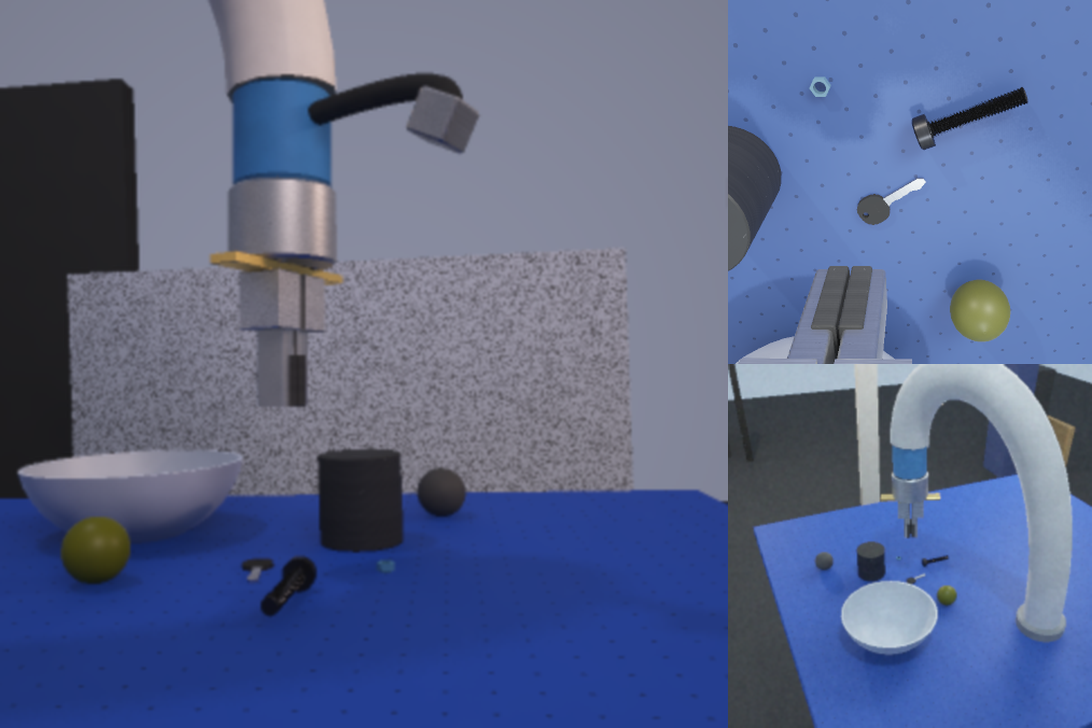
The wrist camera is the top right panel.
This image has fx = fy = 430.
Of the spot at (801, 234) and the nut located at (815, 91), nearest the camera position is the nut located at (815, 91).
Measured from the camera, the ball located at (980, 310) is 270 millimetres away.
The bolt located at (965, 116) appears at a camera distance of 235 millimetres.
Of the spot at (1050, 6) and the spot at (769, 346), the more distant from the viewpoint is the spot at (769, 346).
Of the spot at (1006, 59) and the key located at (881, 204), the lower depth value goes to the spot at (1006, 59).
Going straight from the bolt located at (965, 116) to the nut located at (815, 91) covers 83 millimetres.
